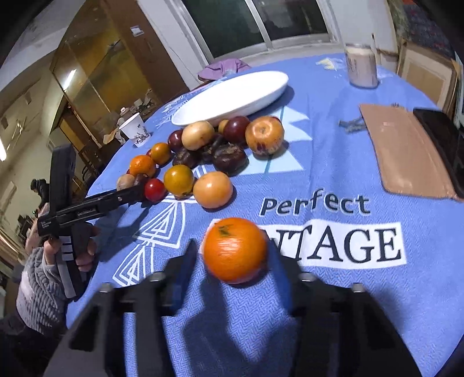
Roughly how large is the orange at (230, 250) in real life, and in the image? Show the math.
True size ≈ 4.0 cm
Opposite edges: (203, 250), (266, 251)
Apparent size = √((266 − 203)² + (251 − 250)²) = 63 px
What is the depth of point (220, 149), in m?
0.20
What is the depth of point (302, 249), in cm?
11.5
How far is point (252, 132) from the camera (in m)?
0.18
